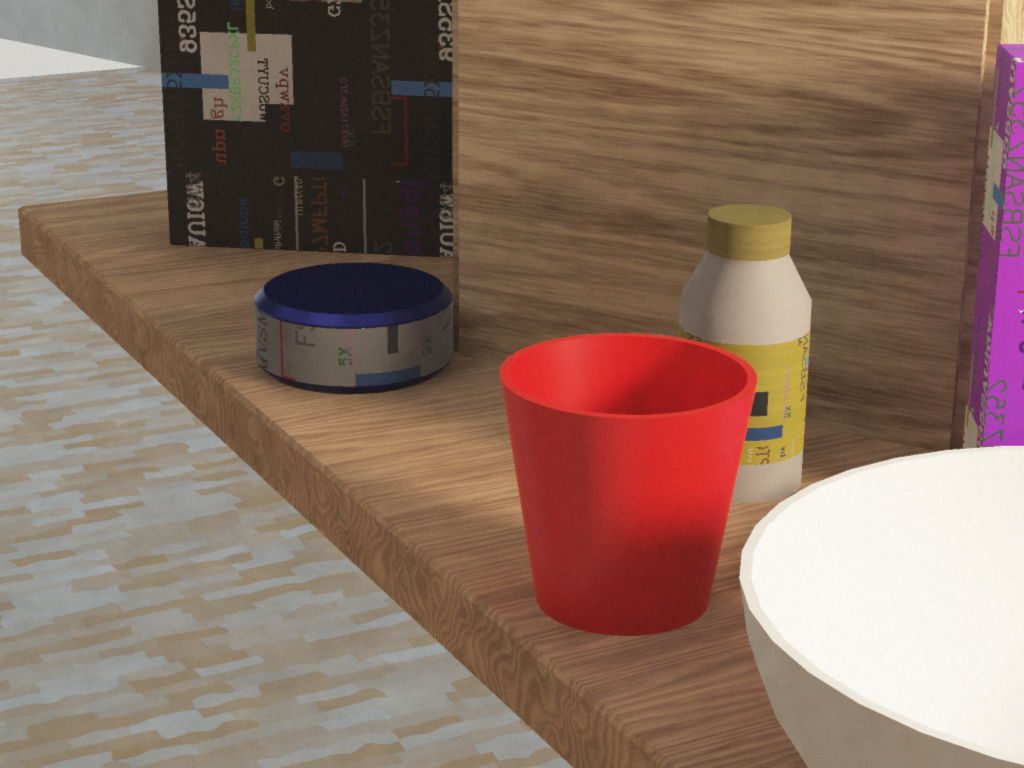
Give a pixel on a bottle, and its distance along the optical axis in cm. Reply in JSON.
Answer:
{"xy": [761, 328], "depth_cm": 72.4}

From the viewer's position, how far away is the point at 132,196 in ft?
3.82

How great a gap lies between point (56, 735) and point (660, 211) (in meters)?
1.36

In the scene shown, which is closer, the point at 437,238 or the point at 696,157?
the point at 696,157

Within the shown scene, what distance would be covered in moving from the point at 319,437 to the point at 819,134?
22.8 centimetres

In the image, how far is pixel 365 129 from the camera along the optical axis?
1.03 m

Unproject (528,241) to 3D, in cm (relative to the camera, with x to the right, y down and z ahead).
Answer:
(0.7, -6.0, 86.7)

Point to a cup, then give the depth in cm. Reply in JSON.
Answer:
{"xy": [625, 476], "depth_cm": 61.7}

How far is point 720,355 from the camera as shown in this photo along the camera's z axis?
665 mm

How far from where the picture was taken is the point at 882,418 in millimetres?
805

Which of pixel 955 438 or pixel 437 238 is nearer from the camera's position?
pixel 955 438

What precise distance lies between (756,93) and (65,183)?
349.8 centimetres

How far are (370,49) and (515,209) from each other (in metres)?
0.19

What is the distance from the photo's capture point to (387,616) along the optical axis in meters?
2.28

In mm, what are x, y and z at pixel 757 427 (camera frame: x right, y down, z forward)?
(89, 16, 737)

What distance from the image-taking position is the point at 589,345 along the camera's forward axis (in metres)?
0.68

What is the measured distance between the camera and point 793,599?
0.55m

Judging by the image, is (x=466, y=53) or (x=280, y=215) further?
(x=280, y=215)

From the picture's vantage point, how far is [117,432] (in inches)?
110.75
